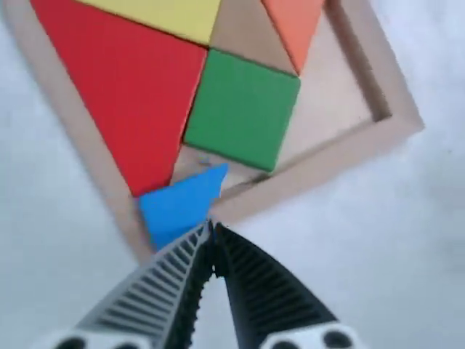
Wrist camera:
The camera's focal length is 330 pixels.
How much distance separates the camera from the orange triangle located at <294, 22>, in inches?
That's 4.5 in.
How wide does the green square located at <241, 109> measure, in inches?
1.4 in or so.
